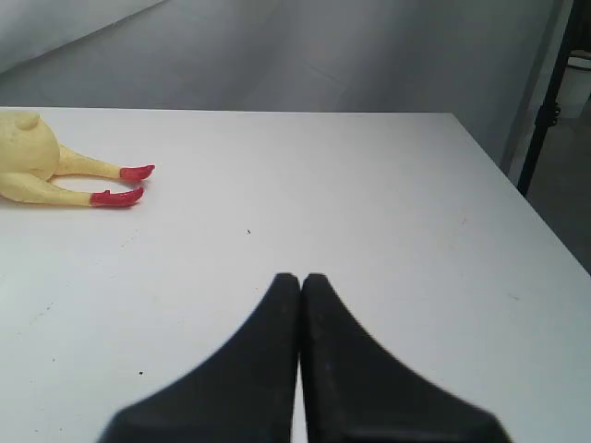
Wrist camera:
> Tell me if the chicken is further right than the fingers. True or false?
False
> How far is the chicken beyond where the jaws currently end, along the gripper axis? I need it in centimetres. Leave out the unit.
33.0
